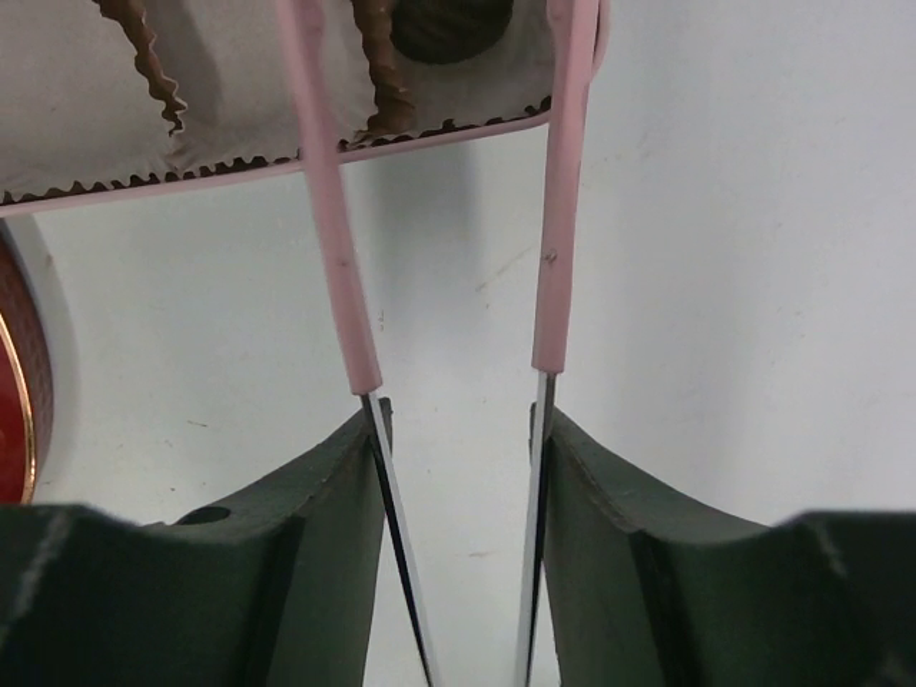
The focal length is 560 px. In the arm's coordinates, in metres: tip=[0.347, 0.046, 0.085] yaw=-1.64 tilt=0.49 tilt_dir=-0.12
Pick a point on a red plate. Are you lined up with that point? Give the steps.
Red plate: at (26, 392)
Spot straight below the gripper: (457, 319)
Error right in the image ~ -0.148 m
Error up in the image ~ -0.012 m
Image right, in the arm's axes = (cos(yaw), sin(yaw)) = (cos(-1.64), sin(-1.64)) = (-0.069, -0.998)
Image up, in the arm's axes = (-sin(yaw), cos(yaw)) = (0.998, -0.069)
Move = error right * image right + error up * image up = -0.148 * (-0.069, -0.998) + (-0.012) * (0.998, -0.069) = (-0.002, 0.149) m
Target = tip + move = (0.347, 0.046) + (-0.002, 0.149) = (0.345, 0.195) m
Distance to move = sqrt((-0.002)**2 + 0.149**2) = 0.149 m
Lined up (within 0.02 m)? 0.149 >= 0.02, so no
